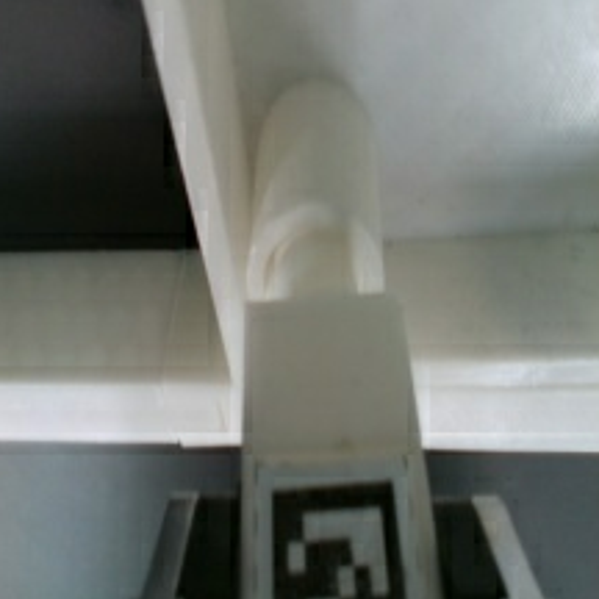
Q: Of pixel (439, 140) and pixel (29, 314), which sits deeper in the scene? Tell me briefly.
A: Of pixel (439, 140) and pixel (29, 314), the camera is farther from pixel (29, 314).
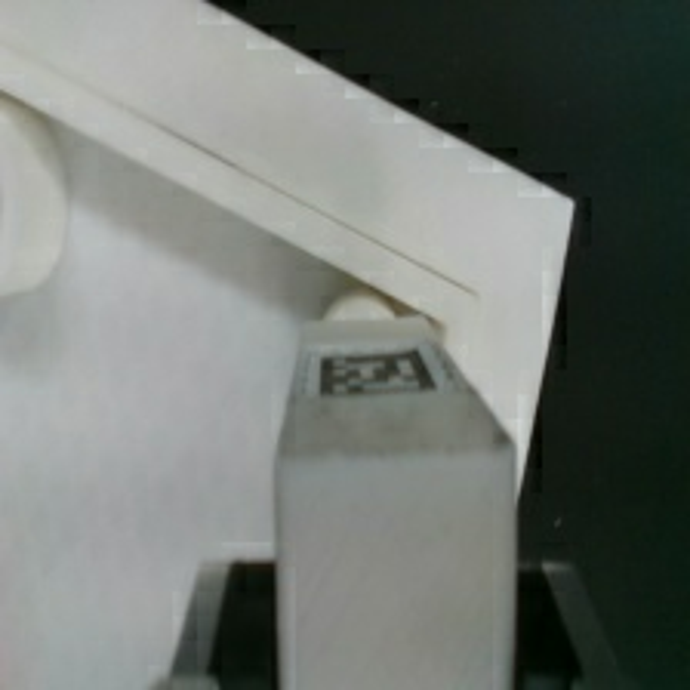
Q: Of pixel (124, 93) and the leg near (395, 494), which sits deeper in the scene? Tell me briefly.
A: Of pixel (124, 93) and the leg near (395, 494), the camera is farther from pixel (124, 93).
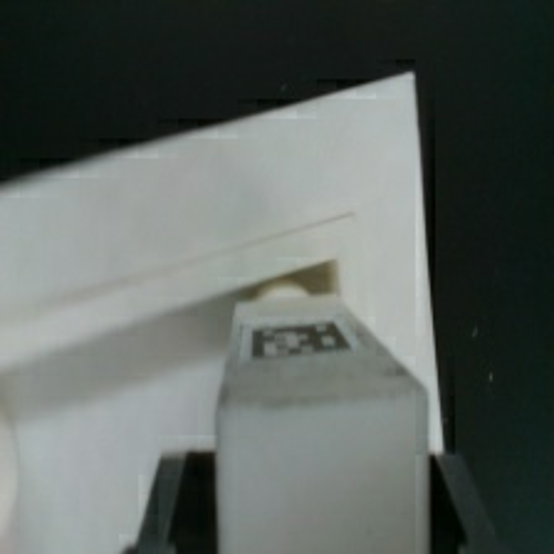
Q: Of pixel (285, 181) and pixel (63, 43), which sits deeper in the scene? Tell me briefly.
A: Of pixel (285, 181) and pixel (63, 43), the camera is farther from pixel (63, 43).
